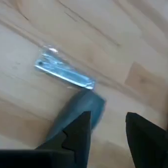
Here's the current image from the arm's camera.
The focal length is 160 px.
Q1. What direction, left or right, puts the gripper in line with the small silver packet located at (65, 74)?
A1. Left

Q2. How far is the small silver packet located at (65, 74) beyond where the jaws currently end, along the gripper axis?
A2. Around 0.109 meters

